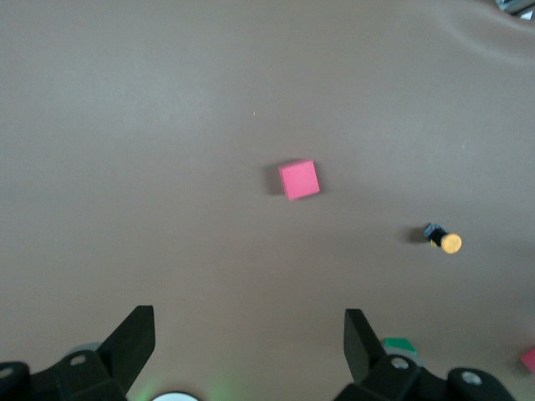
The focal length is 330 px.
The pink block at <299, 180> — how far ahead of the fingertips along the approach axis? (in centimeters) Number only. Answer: 43.6
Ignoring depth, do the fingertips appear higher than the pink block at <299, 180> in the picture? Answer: no
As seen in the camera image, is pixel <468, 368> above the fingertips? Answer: no
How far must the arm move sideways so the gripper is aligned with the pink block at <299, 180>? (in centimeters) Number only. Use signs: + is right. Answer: 6.3
